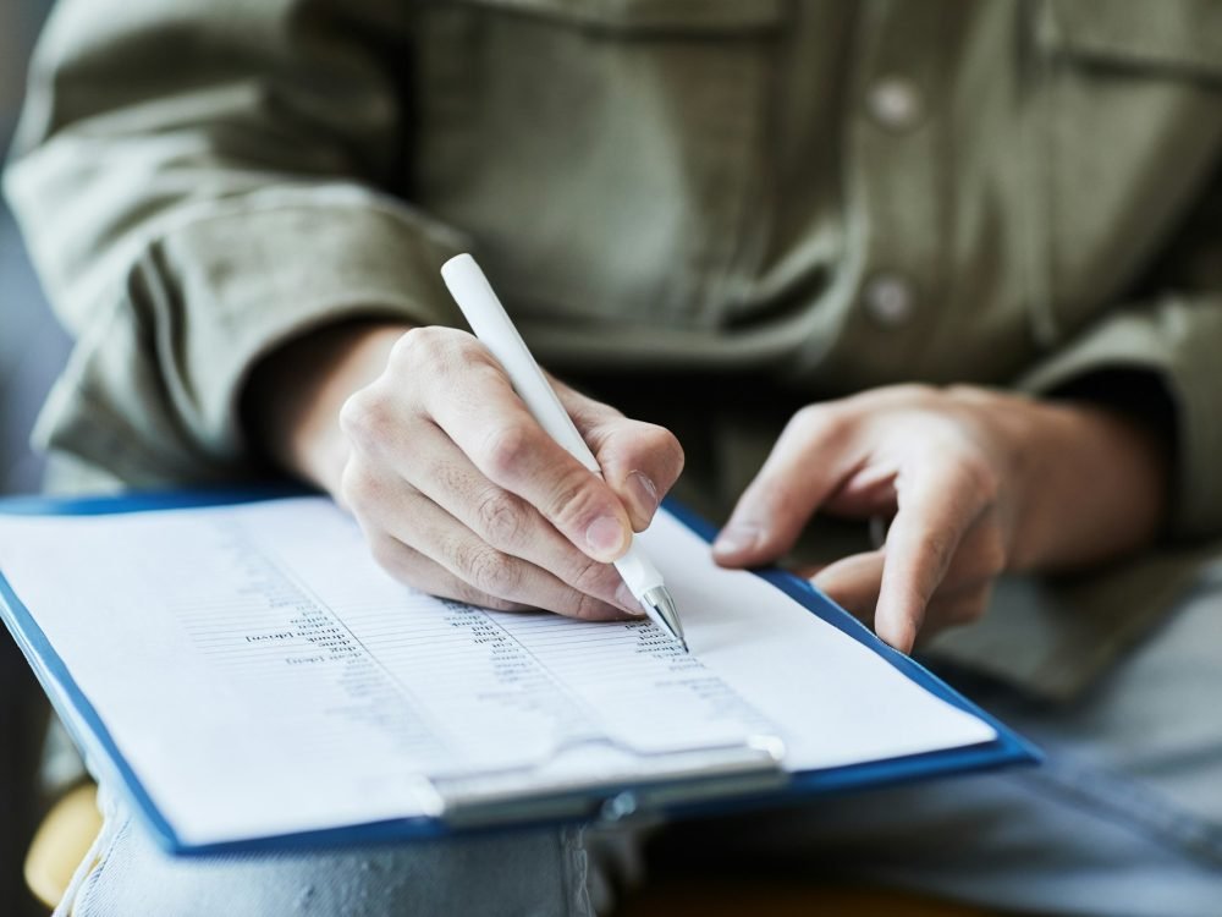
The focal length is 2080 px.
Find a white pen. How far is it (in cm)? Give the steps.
Location: (551, 419)
Opposite edges: (452, 258), (687, 647)
Size in the image = √((687 − 452)² + (647 − 258)²) = 454 px
True size ≈ 13.9 cm
Distance from the camera = focal length × true size / size in the image = 2080 × 13.9 / 454 = 63.7 cm
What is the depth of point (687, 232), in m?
0.892
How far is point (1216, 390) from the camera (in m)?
0.898
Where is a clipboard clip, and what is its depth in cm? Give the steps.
Location: (611, 786)
Opposite edges: (430, 806), (782, 767)
Size in the image = √((782 − 430)² + (806 − 767)²) = 354 px
True size ≈ 9.0 cm
Distance from the camera = focal length × true size / size in the image = 2080 × 9.0 / 354 = 52.9 cm
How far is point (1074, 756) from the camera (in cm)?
86.3
